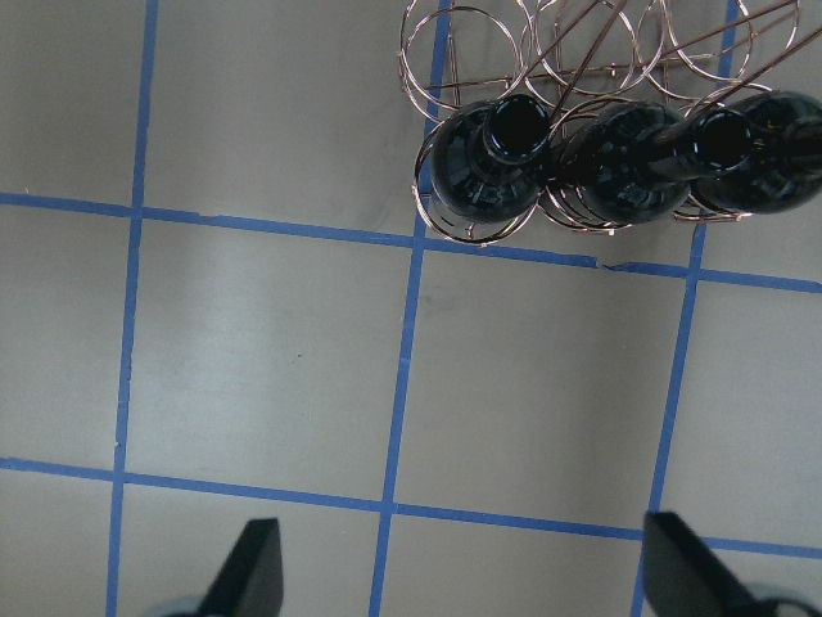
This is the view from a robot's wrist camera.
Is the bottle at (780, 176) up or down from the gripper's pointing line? up
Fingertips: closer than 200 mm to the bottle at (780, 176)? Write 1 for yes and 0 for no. 0
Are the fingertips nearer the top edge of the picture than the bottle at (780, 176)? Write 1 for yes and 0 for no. 0
